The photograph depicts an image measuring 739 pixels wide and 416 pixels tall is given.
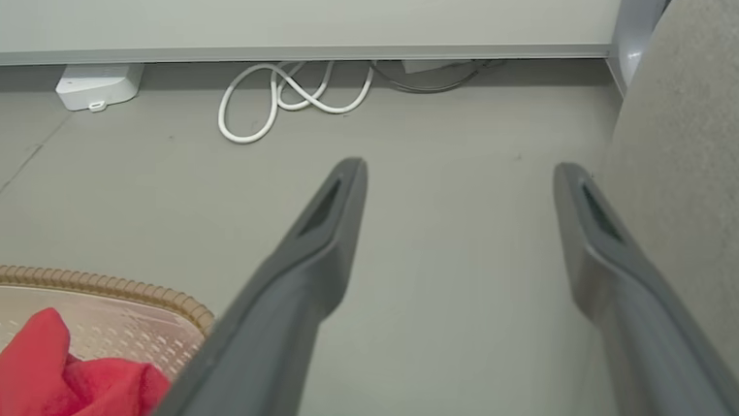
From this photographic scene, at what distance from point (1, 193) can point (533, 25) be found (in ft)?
2.155

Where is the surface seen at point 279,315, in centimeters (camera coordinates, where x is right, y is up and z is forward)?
(-1.3, -1.5, 7.5)

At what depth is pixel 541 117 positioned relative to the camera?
1.905 ft

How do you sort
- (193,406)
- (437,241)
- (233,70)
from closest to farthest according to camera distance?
1. (193,406)
2. (437,241)
3. (233,70)

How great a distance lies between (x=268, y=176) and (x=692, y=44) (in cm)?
47.0

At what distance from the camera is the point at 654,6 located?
0.471 meters

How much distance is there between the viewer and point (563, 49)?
0.545 meters

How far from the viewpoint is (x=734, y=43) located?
0.575 ft

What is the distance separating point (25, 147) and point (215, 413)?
2.453ft

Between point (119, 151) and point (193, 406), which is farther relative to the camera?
point (119, 151)

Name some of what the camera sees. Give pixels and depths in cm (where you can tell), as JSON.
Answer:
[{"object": "coiled white cable", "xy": [283, 97]}, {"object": "clothing", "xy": [51, 396], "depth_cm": 27.0}, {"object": "white adapter", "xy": [98, 86], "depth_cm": 69.4}]

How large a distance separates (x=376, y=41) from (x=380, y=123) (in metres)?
0.104

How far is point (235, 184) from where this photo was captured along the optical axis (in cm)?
58.3

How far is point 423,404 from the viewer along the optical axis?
1.302 feet

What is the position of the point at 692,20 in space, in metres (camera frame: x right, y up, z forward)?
(0.167, 0.097, 0.212)

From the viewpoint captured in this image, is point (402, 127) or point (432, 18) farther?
point (402, 127)

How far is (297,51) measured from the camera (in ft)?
1.997

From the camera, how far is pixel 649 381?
0.059 meters
